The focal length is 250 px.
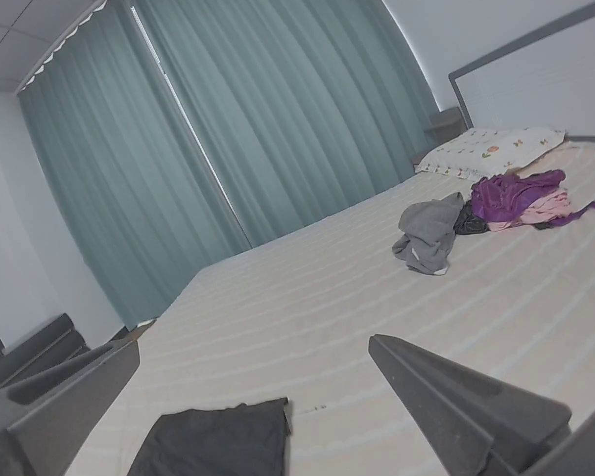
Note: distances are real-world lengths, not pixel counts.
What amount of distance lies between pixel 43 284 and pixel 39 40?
7.387ft

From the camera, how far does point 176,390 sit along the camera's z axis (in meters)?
0.543

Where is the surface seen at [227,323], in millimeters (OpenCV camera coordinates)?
(-219, 282, 787)

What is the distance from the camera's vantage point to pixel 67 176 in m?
1.697

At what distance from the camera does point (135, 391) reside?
0.572 meters

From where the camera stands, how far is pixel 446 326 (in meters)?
0.436

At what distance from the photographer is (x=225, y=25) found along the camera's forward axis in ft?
4.549

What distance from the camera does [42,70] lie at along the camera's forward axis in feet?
4.436

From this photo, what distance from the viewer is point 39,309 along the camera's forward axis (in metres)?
1.584

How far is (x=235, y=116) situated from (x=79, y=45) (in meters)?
1.713

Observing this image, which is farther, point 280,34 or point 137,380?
point 280,34

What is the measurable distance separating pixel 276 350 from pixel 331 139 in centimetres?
144.8

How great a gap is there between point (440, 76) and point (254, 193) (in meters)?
1.485

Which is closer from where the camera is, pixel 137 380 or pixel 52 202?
pixel 137 380

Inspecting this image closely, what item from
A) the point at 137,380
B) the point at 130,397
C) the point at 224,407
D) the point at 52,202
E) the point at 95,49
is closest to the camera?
the point at 224,407

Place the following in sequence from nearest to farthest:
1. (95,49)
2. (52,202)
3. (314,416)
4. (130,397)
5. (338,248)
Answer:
(314,416) → (130,397) → (338,248) → (95,49) → (52,202)

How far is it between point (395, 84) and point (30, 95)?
3.366 m

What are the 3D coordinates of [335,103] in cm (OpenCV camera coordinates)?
(28.2, -89.2, 158.5)

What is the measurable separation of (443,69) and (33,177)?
3.432m

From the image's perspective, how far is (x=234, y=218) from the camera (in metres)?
1.807

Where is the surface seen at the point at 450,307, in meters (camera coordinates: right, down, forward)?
(0.303, 0.138, 0.471)

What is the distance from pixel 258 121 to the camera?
1.606 m

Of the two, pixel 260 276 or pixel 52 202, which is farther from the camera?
pixel 52 202
